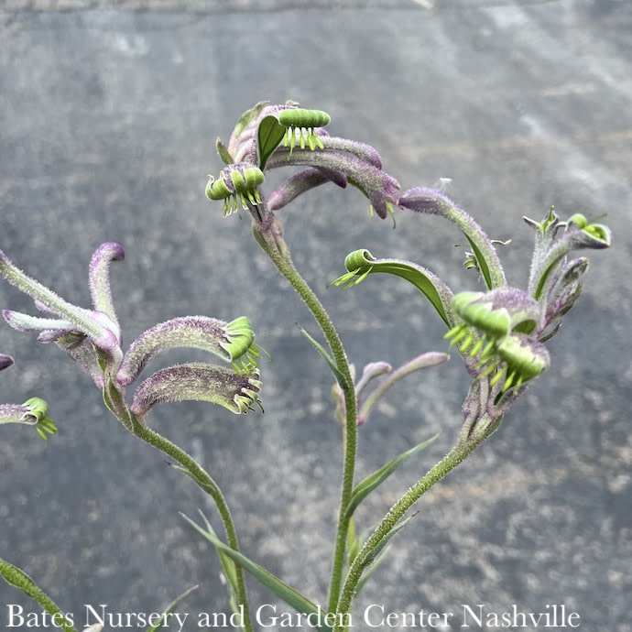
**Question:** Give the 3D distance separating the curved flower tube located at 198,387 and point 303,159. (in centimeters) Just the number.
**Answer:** 7.6

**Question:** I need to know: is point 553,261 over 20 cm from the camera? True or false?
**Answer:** true

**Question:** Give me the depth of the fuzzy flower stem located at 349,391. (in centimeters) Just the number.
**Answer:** 32.6

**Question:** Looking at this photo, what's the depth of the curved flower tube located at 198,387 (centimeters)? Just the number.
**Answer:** 31.0

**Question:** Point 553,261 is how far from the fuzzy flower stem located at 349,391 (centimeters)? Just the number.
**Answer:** 8.0

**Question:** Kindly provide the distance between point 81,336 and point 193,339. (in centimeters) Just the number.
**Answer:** 3.3

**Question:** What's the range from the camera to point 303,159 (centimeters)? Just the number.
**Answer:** 31.2

